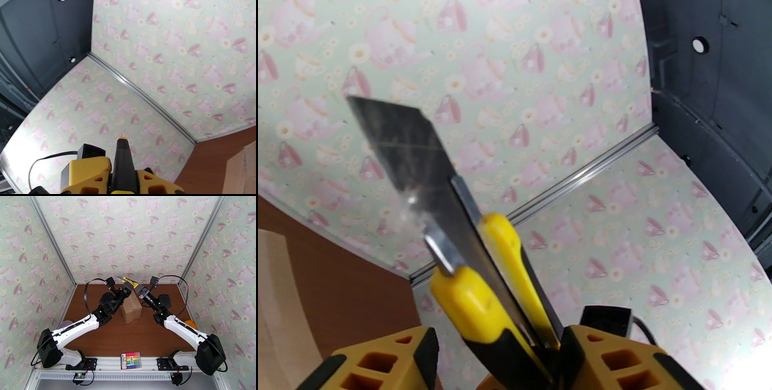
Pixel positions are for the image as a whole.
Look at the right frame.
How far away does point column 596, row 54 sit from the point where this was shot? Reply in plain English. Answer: Its depth is about 21.0 inches.
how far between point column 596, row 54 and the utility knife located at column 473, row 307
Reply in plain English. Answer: About 25.3 inches.
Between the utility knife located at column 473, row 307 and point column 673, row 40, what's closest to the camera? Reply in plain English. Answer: The nearer one is the utility knife located at column 473, row 307.
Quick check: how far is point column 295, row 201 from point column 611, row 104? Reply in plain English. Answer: Close to 32.9 inches.
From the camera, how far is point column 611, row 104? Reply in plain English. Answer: 26.4 inches, roughly.
